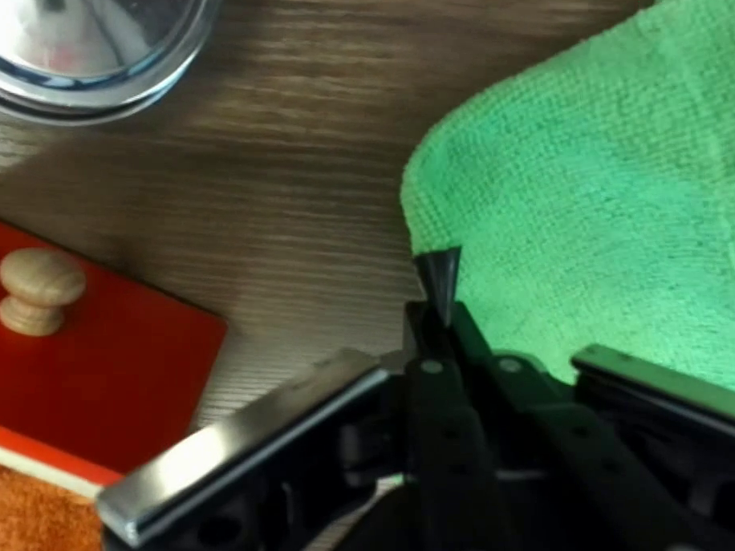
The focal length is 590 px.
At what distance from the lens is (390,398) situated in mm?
122

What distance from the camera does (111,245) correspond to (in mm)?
220

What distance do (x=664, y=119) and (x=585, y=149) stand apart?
2.3 centimetres

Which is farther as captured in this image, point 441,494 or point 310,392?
point 310,392

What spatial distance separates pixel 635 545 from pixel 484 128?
0.13 meters

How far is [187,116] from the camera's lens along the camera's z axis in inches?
7.79

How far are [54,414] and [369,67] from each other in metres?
0.14

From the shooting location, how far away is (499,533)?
75mm

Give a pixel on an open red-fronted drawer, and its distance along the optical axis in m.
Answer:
[31,342], 0.174 m

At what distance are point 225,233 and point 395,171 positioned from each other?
0.219 ft

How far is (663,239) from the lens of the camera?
0.19 m

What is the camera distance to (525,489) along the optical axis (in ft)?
0.32

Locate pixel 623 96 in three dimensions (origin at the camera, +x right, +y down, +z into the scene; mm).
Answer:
(74, -52, 174)

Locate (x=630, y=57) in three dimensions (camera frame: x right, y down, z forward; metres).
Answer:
(0.075, -0.063, 0.173)

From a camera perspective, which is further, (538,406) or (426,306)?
(426,306)

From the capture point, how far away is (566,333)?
8.21 inches

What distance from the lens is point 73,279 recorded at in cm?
19.2

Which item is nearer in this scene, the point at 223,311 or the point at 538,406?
the point at 538,406
